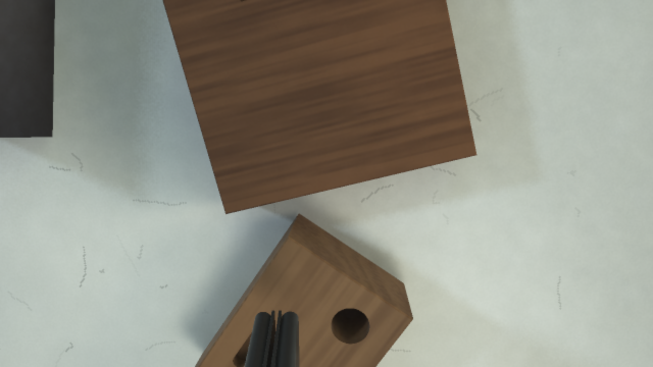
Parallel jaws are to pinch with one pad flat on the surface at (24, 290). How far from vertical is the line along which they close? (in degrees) Roughly 0°.
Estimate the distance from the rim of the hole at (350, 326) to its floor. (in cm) Roughly 1.7 cm.
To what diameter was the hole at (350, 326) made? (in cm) Roughly 1.2 cm.
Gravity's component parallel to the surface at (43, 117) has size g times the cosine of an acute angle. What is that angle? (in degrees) Roughly 30°.
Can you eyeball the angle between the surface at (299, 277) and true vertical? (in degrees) Roughly 90°.
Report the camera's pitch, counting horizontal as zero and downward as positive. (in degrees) Roughly 79°.
